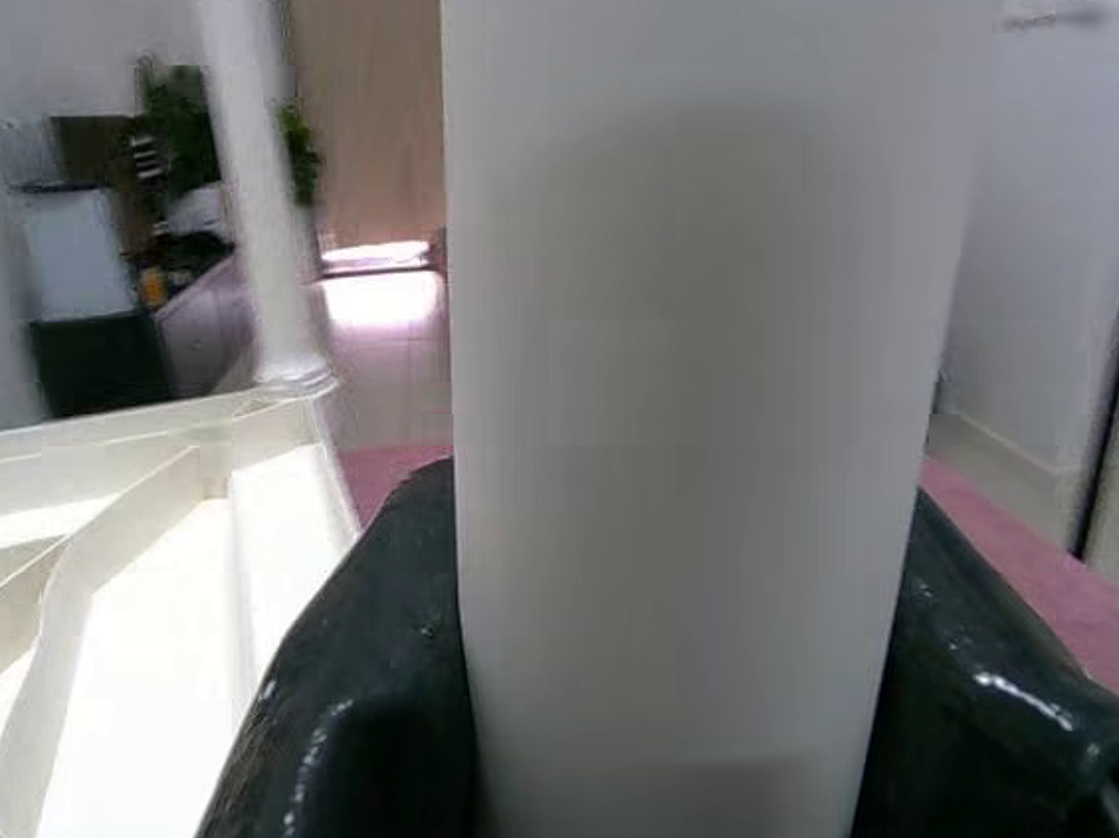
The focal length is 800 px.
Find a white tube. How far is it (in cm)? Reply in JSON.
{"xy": [721, 531], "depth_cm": 5.3}
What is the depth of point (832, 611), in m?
0.06
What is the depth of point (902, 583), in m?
0.06
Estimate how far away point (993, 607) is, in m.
0.06
